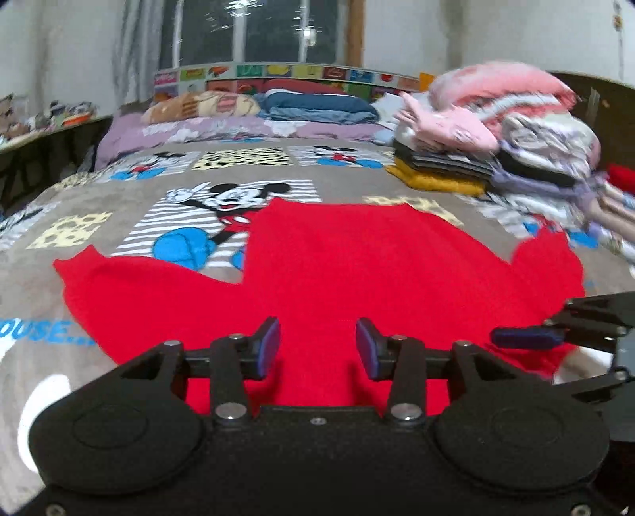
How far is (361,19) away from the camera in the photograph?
4.617 ft

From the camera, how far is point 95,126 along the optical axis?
1282 mm

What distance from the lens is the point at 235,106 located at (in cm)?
120.5

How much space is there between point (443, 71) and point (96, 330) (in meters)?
2.254

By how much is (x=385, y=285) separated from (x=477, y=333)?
94mm

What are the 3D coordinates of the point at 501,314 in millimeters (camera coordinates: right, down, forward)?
(169, 55, 234)

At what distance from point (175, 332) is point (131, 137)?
1.326 m

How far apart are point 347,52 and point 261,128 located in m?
0.930

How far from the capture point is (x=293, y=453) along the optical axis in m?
0.049

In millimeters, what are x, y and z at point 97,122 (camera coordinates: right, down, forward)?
(-1337, -803, 1266)

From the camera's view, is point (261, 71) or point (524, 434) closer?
point (524, 434)

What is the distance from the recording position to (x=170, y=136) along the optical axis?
1.101 metres

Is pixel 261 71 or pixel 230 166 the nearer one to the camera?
pixel 230 166

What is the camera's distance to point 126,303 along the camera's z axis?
0.210 m

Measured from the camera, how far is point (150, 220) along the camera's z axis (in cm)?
39.1

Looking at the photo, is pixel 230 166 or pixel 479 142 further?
pixel 230 166

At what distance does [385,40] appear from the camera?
1.497 metres

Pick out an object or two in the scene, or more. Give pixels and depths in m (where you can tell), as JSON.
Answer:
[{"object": "red garment", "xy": [357, 258], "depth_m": 0.299}, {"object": "cartoon-print blanket", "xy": [71, 222], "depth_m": 0.384}, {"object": "window", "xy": [254, 31]}, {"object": "bed", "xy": [118, 190], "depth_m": 0.533}]
